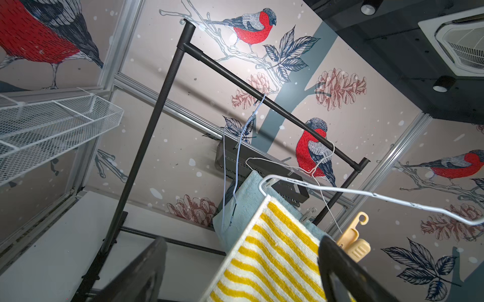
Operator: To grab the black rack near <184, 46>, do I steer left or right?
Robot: left
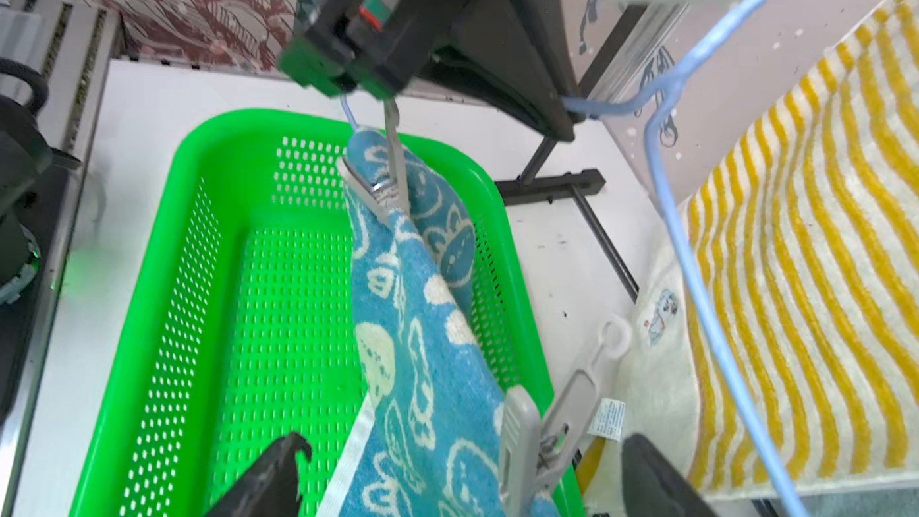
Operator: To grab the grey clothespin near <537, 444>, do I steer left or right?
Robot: right
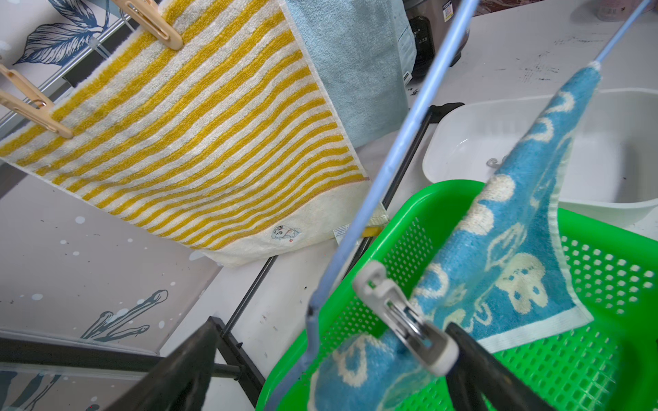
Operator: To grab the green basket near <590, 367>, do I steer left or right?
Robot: right
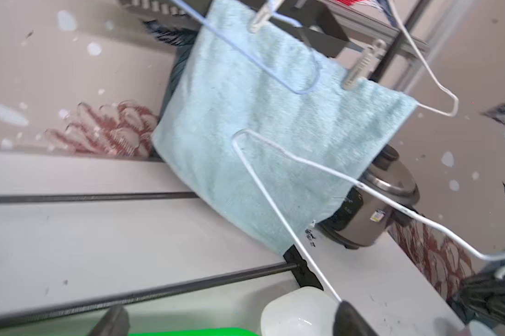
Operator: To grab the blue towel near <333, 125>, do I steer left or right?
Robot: right
